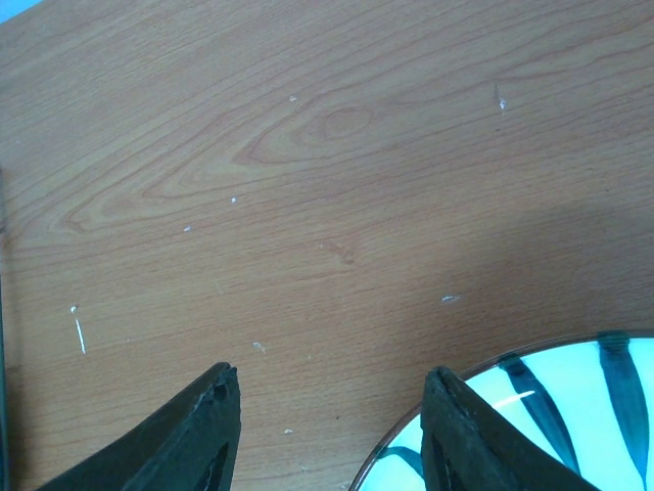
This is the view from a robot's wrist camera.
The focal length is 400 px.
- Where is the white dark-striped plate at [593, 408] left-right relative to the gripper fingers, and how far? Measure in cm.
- Roughly 8.2cm to the right for the white dark-striped plate at [593, 408].
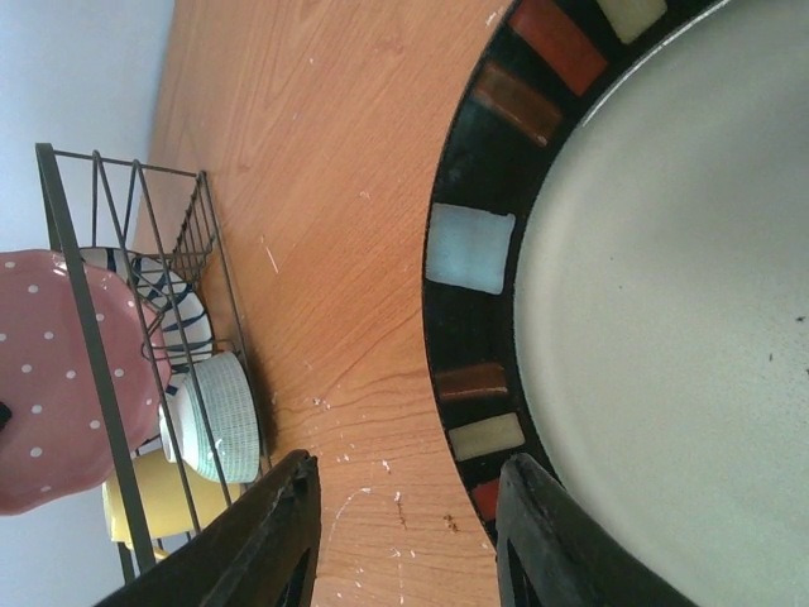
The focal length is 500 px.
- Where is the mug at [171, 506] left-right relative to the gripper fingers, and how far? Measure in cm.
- Roughly 20.1cm to the left for the mug at [171, 506].
